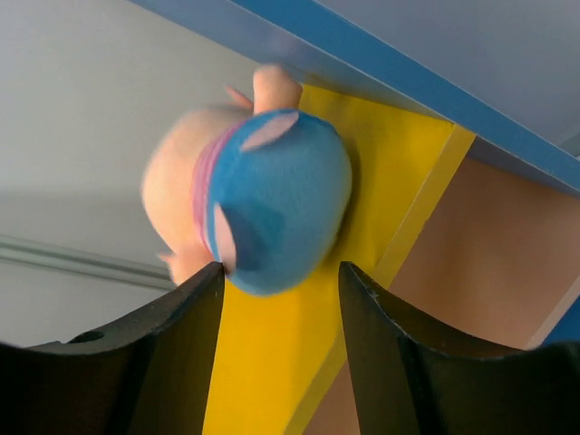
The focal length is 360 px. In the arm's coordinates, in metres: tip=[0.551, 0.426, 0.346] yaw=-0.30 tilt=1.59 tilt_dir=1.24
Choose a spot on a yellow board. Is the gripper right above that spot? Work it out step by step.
Yellow board: pixel (281, 355)
Where the gripper would land: (354, 289)
Error right in the picture ≈ -0.073 m
Error up in the picture ≈ -0.005 m
Picture right, in the arm's axes = (cos(yaw), sin(yaw)) = (cos(-0.30), sin(-0.30)) = (0.955, -0.296)
Picture up, in the arm's axes = (-sin(yaw), cos(yaw)) = (0.296, 0.955)
Move = error right · picture right + error up · picture up = -0.073 · (0.955, -0.296) + (-0.005) · (0.296, 0.955) = (-0.071, 0.017) m
Goal = tip + move = (0.551, 0.426) + (-0.071, 0.017) = (0.480, 0.443) m
Length of the move = √((-0.071)² + 0.017²) = 0.073 m
Lined up (within 0.02 m)? 0.073 ≥ 0.02, so no
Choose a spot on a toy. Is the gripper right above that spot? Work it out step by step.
Toy: pixel (246, 190)
Where the gripper would land: (354, 289)
Error right in the picture ≈ 0.009 m (measured in the arm's xy plane; from this camera angle, the point appears left of the landing spot)
Error up in the picture ≈ 0.028 m
Picture right, in the arm's axes = (cos(yaw), sin(yaw)) = (cos(-0.30), sin(-0.30)) = (0.955, -0.296)
Picture up, in the arm's axes = (-sin(yaw), cos(yaw)) = (0.296, 0.955)
Move = error right · picture right + error up · picture up = 0.009 · (0.955, -0.296) + 0.028 · (0.296, 0.955) = (0.017, 0.024) m
Goal = tip + move = (0.551, 0.426) + (0.017, 0.024) = (0.568, 0.450) m
Length of the move = √(0.017² + 0.024²) = 0.029 m
Lined up (within 0.02 m)? 0.029 ≥ 0.02, so no
